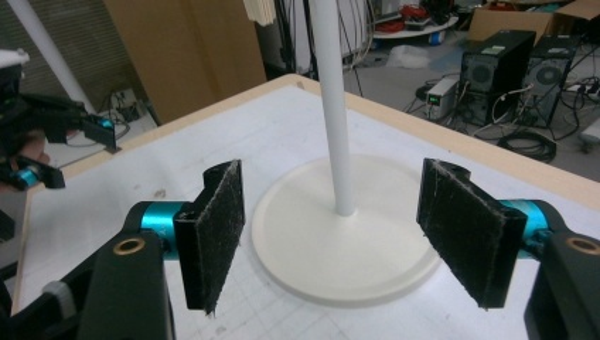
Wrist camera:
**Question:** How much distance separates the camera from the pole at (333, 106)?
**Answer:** Estimated at 253mm.

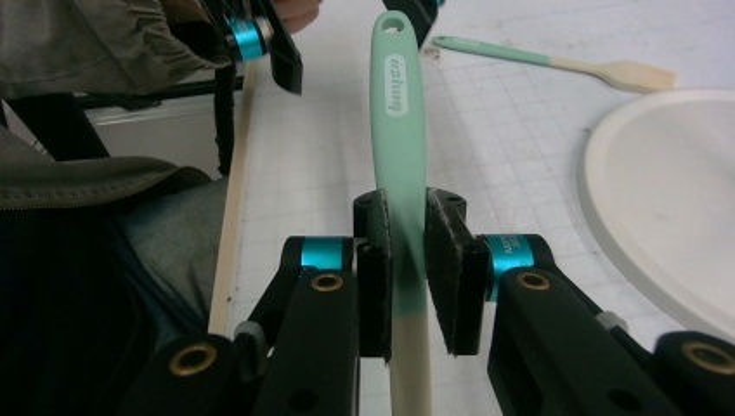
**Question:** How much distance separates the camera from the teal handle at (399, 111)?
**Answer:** Estimated at 103mm.

